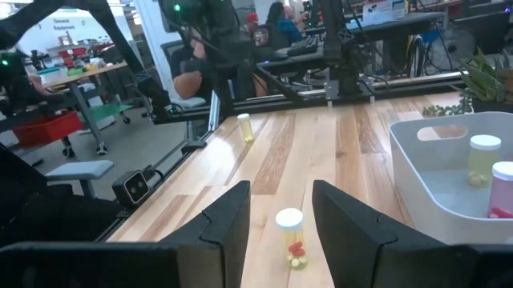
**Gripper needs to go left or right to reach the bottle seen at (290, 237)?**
Right

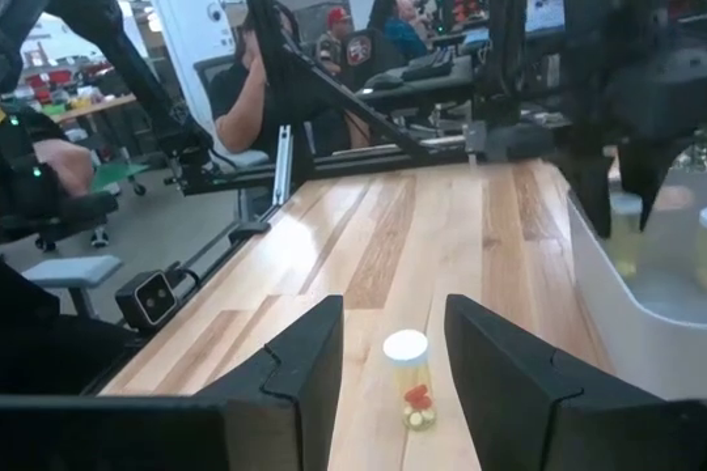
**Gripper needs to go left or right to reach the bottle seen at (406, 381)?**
Right

